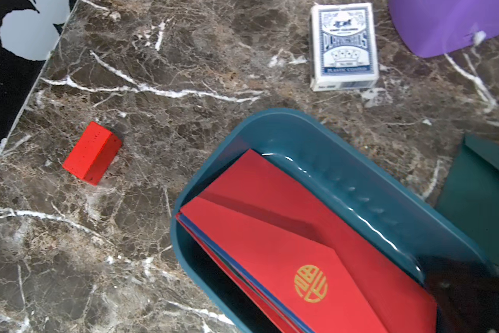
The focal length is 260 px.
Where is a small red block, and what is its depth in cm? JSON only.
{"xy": [92, 155], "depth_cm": 28.1}
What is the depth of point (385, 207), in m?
0.231
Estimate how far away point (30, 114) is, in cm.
33.1
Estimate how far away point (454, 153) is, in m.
0.276
